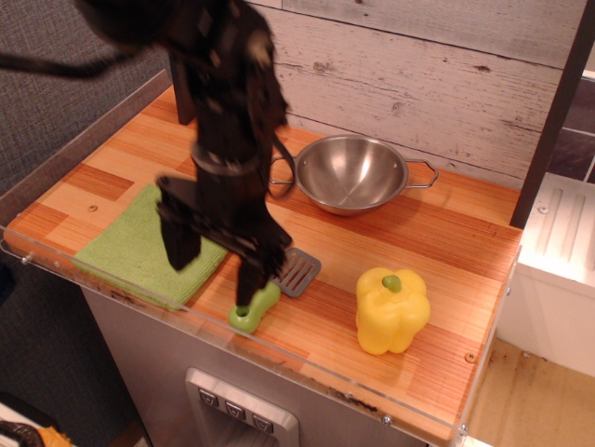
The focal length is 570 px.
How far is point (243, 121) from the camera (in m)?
0.309
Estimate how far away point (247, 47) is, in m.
0.271
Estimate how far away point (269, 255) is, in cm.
35.7
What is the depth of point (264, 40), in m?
0.281
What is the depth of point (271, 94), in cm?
30.7
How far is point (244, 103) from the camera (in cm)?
30.9
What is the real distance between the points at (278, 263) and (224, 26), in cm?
15.5
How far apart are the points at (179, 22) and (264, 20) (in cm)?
7.2
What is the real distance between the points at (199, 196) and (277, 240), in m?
0.056
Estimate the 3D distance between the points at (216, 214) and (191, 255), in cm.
7.3
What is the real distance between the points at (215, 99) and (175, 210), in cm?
9.7
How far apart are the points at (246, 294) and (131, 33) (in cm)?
20.1
